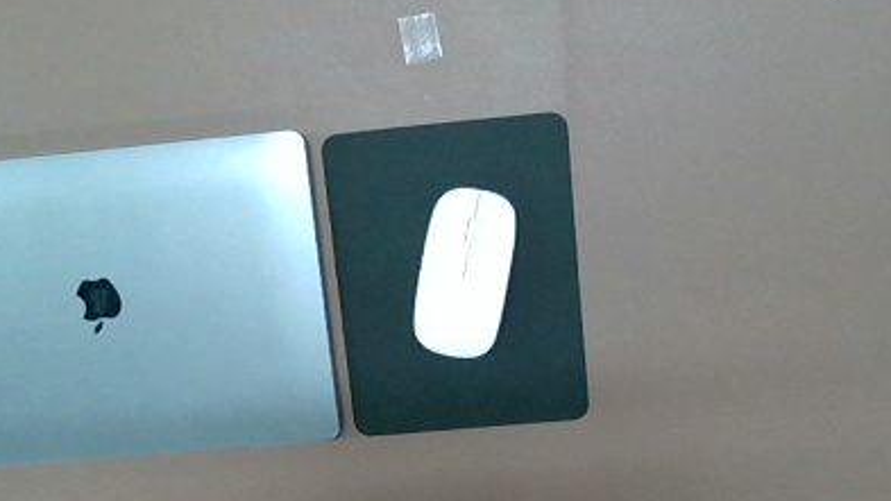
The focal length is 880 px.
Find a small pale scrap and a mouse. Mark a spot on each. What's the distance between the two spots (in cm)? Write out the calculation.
Small pale scrap: pixel (418, 30), depth ≈ 56.5 cm
Mouse: pixel (463, 282), depth ≈ 58.6 cm
Gap in the image plane ≈ 16.3 cm
Depth gap = 58.6 - 56.5 = 2.1 cm
Distance = √(gap in the image plane² + depth gap²) = √(16.3² + 2.1²) = 16.4 cm
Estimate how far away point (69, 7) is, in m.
0.57
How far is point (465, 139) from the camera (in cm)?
57.6
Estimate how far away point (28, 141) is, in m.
0.59
